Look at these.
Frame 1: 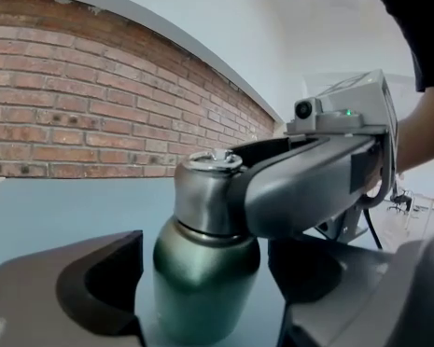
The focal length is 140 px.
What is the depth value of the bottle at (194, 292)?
7.8 centimetres

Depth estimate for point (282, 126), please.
160.3 centimetres

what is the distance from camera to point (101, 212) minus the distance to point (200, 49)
-30.4 centimetres

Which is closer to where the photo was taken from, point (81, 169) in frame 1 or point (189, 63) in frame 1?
point (81, 169) in frame 1

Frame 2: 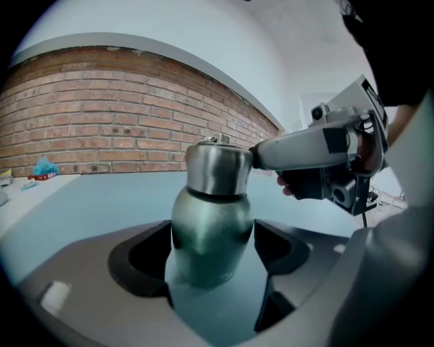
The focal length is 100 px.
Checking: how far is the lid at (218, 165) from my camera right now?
6.9 centimetres

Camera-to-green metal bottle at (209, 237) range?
7.0 centimetres

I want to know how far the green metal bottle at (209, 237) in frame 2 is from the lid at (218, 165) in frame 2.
5.4 centimetres

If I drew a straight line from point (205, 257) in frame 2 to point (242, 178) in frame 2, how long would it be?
7.3 centimetres

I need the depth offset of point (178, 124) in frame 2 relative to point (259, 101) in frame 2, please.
-23.8 centimetres

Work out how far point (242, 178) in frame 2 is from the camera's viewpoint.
7.8 centimetres

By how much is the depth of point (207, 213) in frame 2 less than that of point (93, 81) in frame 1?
26.8 centimetres

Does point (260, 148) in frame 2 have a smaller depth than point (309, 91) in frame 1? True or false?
true

